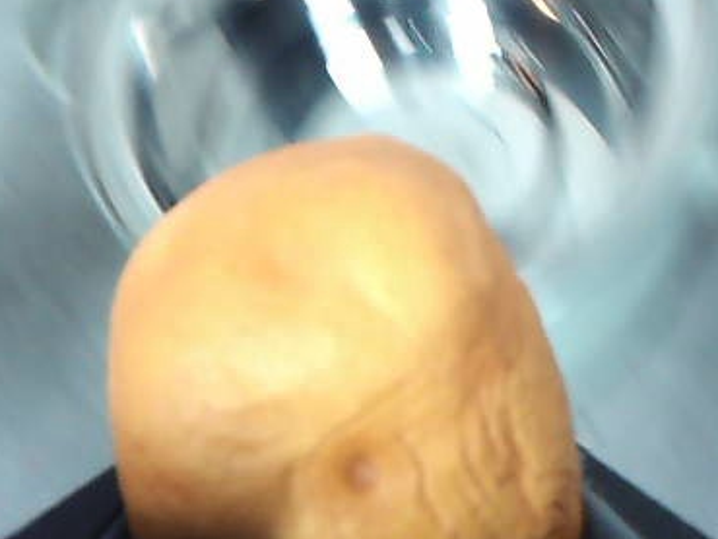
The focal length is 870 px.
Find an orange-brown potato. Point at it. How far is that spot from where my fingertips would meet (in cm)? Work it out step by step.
Where the fingertips would meet: at (375, 456), depth ≈ 13.4 cm
Orange-brown potato: at (352, 505), depth ≈ 8.7 cm
Forward = object depth − fingertip depth = 8.7 − 13.4 = -4.7 cm
Right of the fingertips ≈ -0.2 cm
Down from the fingertips ≈ -0.4 cm
Distance = √(forward² + right² + down²) = √((-4.7)² + (-0.2)² + (-0.4)²) = 4.7 cm
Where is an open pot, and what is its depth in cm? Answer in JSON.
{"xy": [400, 41], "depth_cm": 40.9}
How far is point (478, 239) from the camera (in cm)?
10.3
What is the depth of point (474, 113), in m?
0.426
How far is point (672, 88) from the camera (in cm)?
30.0
